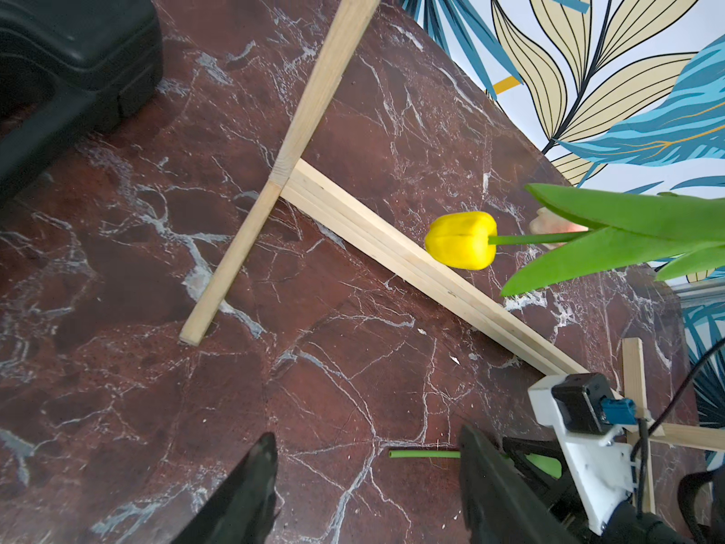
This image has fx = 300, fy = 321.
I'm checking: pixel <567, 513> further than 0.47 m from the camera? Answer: No
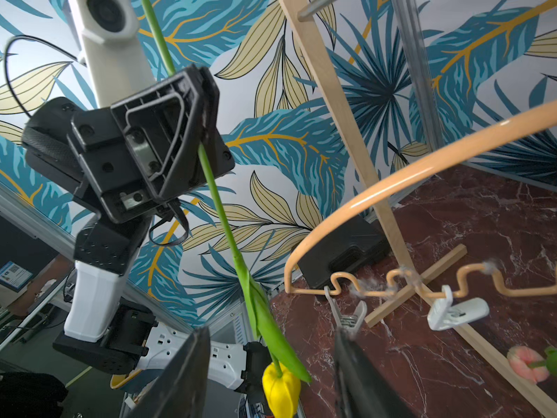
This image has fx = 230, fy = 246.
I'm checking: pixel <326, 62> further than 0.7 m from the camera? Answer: No
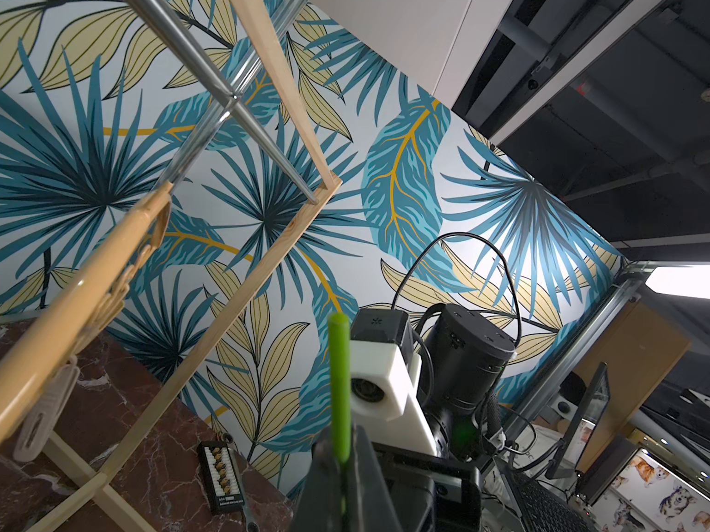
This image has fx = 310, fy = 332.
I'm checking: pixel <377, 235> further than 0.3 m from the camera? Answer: Yes
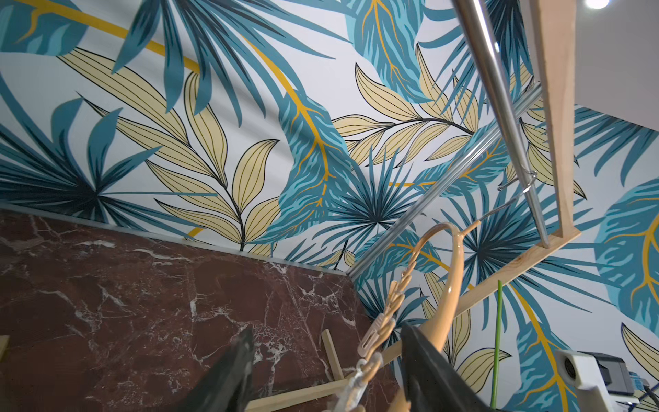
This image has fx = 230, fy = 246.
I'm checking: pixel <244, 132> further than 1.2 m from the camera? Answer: No
